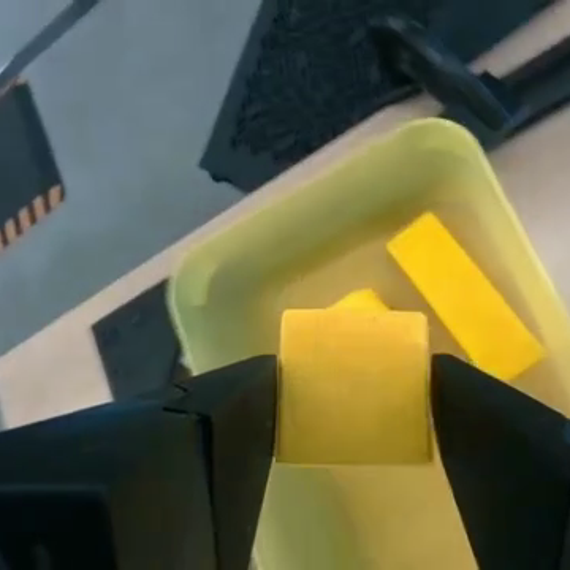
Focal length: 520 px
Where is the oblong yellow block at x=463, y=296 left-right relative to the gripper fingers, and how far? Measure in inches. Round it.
Right by 2 inches
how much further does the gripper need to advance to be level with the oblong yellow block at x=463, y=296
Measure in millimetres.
Approx. 101 millimetres
